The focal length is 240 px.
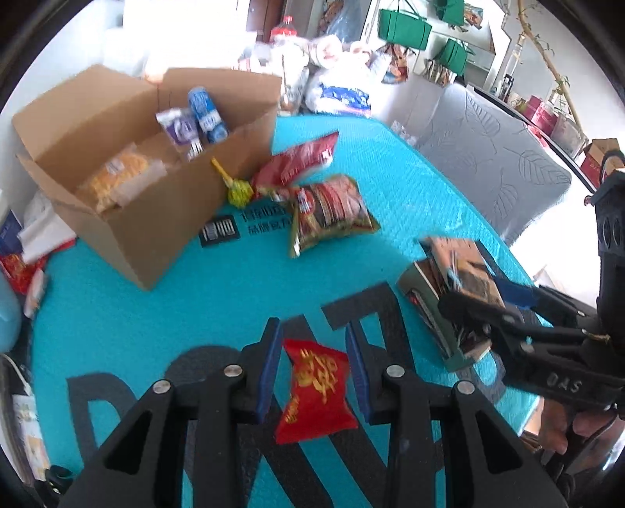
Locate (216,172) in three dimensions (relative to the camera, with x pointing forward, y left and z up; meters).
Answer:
(0.185, 0.082, 0.080)

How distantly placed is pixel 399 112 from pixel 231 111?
2.252m

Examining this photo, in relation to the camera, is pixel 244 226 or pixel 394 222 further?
pixel 394 222

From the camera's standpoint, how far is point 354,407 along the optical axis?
0.146m

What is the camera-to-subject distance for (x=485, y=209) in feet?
1.469

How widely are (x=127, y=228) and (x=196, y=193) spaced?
7.0 cm

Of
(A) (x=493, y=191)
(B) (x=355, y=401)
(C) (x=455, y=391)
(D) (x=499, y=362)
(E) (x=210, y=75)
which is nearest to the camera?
(C) (x=455, y=391)

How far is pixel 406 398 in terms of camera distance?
0.200 feet

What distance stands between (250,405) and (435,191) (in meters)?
0.389

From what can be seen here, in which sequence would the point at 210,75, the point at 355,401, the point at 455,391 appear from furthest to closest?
the point at 210,75, the point at 355,401, the point at 455,391

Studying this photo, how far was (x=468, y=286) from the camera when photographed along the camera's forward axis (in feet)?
0.496

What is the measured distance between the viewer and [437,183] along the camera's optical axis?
359 millimetres

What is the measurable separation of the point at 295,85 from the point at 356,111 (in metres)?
0.168

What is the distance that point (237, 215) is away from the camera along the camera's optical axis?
0.235 metres

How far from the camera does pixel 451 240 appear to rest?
0.176 metres

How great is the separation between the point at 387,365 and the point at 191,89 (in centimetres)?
39.2

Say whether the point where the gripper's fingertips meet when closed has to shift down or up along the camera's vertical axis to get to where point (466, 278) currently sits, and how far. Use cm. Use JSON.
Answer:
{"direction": "up", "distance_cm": 2.4}

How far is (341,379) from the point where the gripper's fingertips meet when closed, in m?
0.036

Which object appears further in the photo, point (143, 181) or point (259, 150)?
point (259, 150)

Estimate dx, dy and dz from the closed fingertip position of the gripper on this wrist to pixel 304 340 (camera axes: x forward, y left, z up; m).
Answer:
(0.041, 0.005, -0.022)

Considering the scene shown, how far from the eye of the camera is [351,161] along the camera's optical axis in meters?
0.341

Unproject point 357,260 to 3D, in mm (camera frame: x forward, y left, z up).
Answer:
(227, -44, 4)

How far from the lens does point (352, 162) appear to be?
340 mm

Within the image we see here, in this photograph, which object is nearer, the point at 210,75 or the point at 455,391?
the point at 455,391

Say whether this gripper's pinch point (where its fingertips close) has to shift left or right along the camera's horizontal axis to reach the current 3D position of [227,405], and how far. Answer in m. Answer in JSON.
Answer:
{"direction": "left", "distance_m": 0.024}

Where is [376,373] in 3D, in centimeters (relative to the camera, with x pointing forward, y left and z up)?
(7.7, -2.3, -3.9)

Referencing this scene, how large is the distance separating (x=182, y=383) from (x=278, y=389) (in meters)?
0.069
